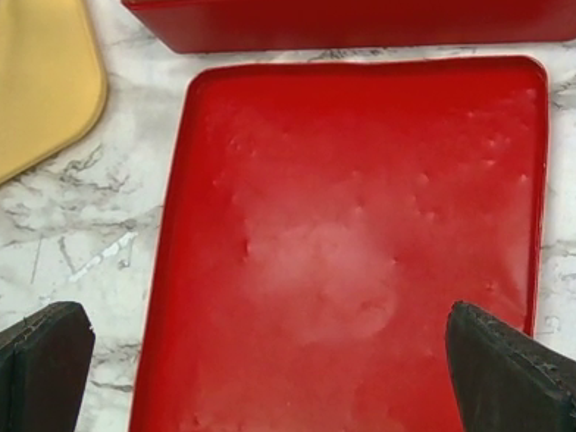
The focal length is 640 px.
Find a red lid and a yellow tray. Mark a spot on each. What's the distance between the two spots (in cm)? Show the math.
Red lid: at (354, 210), depth: about 33.7 cm
Yellow tray: at (30, 105), depth: about 43.2 cm
Gap in the image plane: about 22.4 cm
Depth gap = 43.2 - 33.7 = 9.5 cm
Total distance = sqrt(gap in the image plane^2 + depth gap^2) = sqrt(22.4^2 + 9.5^2) = 24.3 cm
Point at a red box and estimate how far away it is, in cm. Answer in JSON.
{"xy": [506, 2], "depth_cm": 29.4}
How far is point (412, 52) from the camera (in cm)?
34.6
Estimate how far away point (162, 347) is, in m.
0.358
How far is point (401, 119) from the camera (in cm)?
33.8
